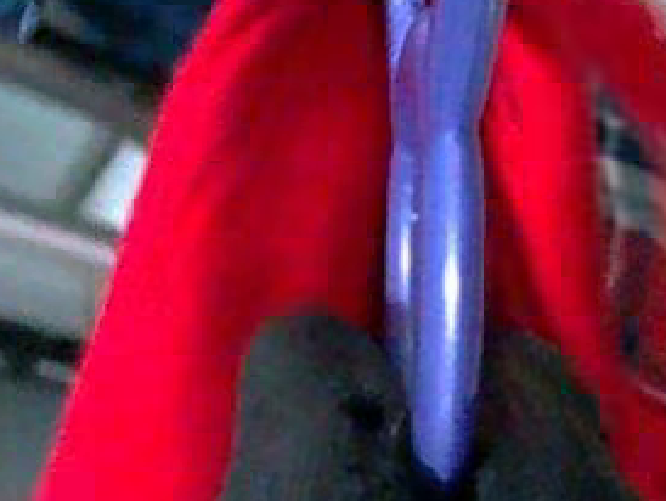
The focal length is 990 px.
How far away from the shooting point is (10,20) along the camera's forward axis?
0.708 metres

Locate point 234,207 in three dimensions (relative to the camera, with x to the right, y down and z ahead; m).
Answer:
(-0.012, -0.005, 0.114)

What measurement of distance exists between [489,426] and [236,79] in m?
0.064

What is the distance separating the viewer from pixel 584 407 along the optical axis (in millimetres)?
75

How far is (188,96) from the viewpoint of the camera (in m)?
0.122

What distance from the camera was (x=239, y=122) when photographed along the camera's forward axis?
0.119 meters

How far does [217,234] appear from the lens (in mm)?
111

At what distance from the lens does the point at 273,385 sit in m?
0.074

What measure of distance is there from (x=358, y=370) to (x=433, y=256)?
0.035 ft

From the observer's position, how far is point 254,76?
12.3 centimetres

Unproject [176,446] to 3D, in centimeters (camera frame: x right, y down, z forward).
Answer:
(-1.5, 1.9, 9.4)

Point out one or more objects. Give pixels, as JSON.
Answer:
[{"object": "hanger", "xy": [463, 86]}]

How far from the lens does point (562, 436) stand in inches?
2.76
